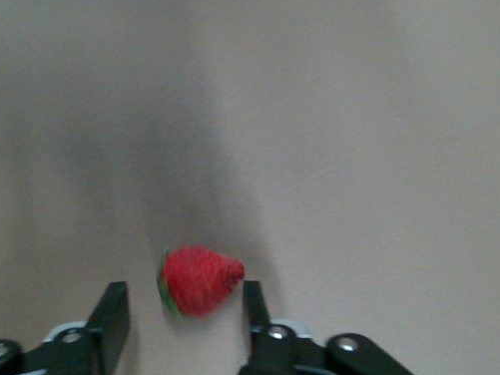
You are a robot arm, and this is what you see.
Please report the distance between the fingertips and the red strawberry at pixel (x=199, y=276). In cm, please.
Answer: About 1.6 cm
